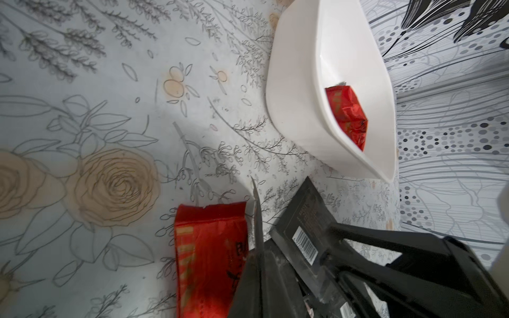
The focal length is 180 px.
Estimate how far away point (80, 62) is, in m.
0.09
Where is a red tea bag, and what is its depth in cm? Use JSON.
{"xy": [347, 115], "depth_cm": 19.6}
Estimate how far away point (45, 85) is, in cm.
8.1
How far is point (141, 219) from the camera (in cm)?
10.2
